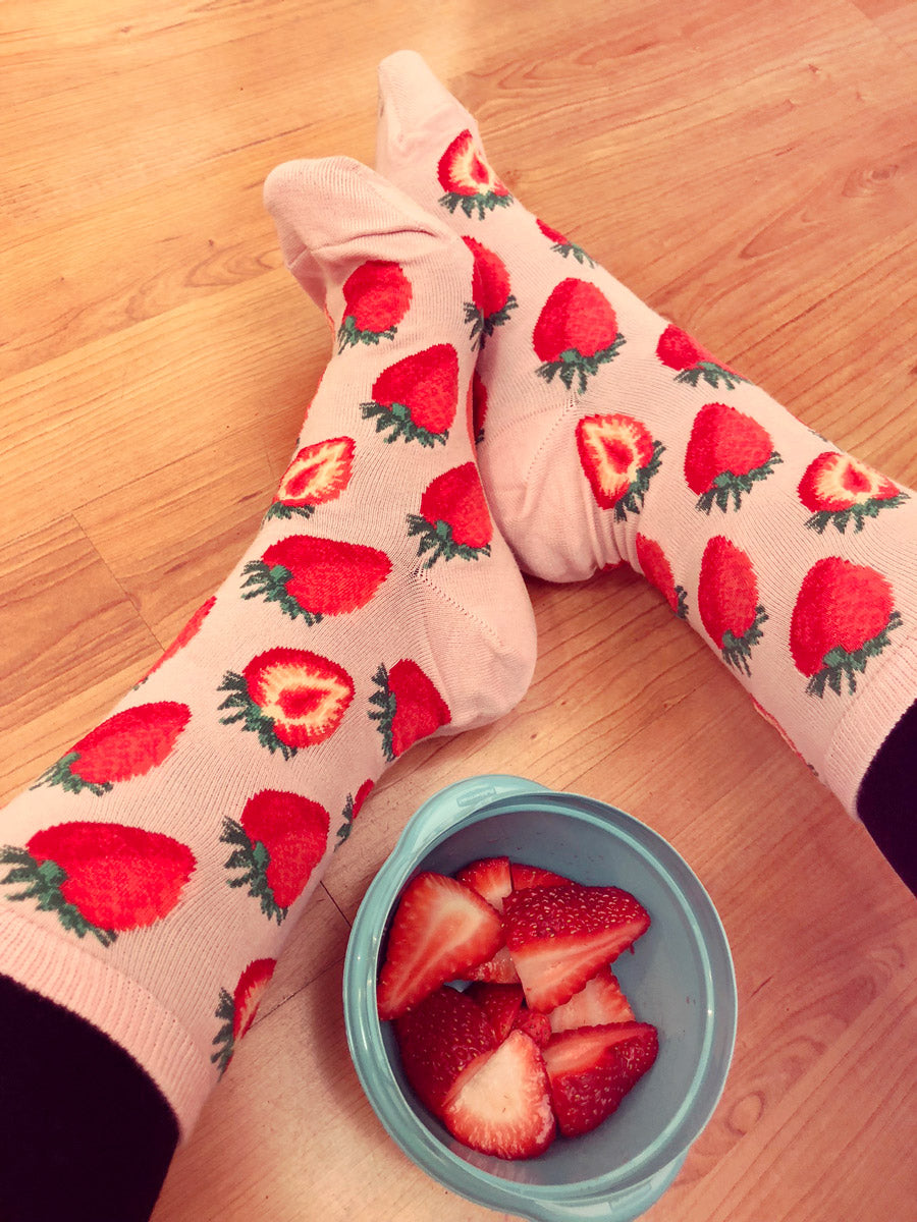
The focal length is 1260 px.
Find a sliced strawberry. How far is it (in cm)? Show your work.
Position in the image: (434, 940)
Opposite edges: (379, 1015), (471, 890)
Size in the image = sqrt((471 - 379)**2 + (1015 - 890)**2) = 155 px
Real size ~ 3.9 cm
Distance = focal length * real size / size in the image = 1260 * 3.9 / 155 = 31.7 cm
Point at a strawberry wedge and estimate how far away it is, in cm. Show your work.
Position in the image: (568, 936)
Opposite edges: (516, 965), (636, 899)
Size in the image = sqrt((636 - 516)**2 + (965 - 899)**2) = 137 px
Real size ~ 3.4 cm
Distance = focal length * real size / size in the image = 1260 * 3.4 / 137 = 31.3 cm
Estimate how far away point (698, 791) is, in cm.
36.4
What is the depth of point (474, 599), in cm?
34.6
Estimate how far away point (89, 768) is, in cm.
28.2
